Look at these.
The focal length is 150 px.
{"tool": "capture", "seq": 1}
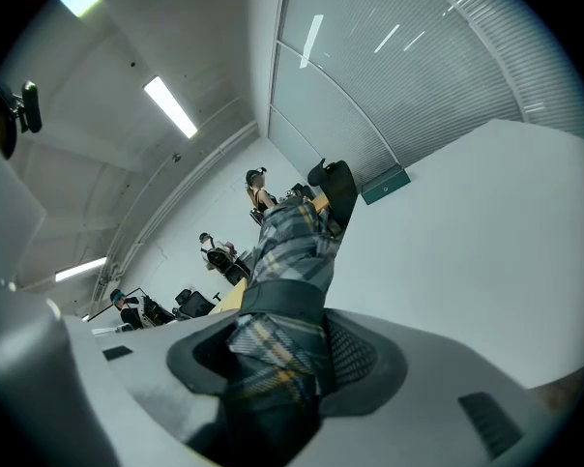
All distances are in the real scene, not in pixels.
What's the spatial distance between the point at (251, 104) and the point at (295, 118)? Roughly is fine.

The real-world distance between the point at (251, 104) and the point at (295, 118) is approximately 1.1 m.

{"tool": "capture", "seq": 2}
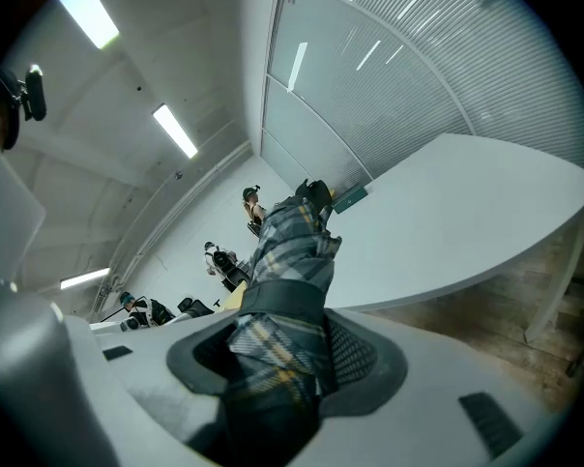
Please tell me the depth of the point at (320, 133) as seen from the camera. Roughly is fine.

The camera sees the point at (320, 133) at a depth of 1.5 m.

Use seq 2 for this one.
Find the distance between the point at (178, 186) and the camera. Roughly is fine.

Measured from the camera, the point at (178, 186) is 2.8 m away.

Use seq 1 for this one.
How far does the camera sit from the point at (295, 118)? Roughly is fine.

The scene depth at the point at (295, 118) is 1.7 m.

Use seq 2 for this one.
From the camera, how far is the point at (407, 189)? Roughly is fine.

The point at (407, 189) has a depth from the camera of 0.5 m.

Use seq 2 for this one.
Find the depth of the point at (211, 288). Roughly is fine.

The photo places the point at (211, 288) at a depth of 3.1 m.

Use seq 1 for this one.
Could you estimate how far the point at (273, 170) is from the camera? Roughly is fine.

The distance from the camera to the point at (273, 170) is 3.0 m.

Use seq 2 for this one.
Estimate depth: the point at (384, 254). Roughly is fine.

The camera is separated from the point at (384, 254) by 0.4 m.

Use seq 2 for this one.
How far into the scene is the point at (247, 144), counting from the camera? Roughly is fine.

The point at (247, 144) has a depth from the camera of 2.9 m.

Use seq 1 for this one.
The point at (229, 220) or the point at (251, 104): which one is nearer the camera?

Of the point at (229, 220) and the point at (251, 104), nearest the camera position is the point at (251, 104).

